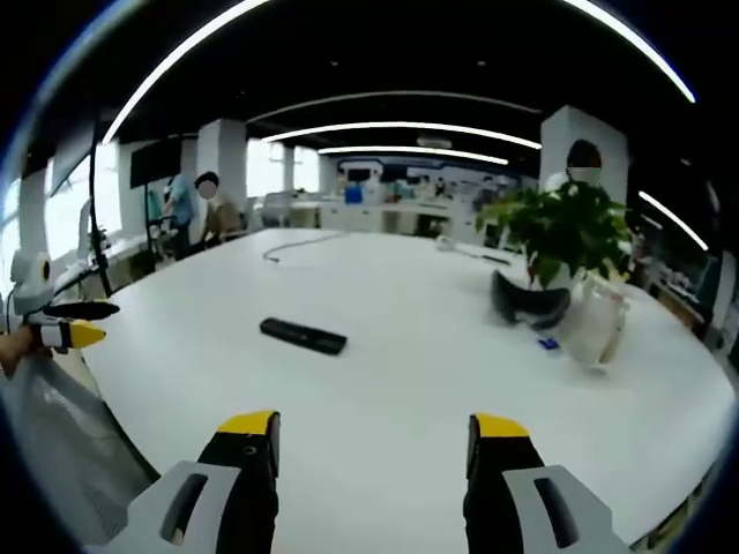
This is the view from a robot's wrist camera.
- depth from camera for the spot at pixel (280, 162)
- About 469cm
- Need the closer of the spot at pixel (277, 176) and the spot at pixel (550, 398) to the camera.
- The spot at pixel (550, 398)
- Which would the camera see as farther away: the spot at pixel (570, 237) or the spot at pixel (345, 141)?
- The spot at pixel (345, 141)
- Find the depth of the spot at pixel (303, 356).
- About 34cm
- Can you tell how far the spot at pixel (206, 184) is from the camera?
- About 174cm
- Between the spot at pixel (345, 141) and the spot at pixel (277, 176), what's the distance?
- About 184cm
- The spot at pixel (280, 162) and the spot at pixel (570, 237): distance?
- About 582cm
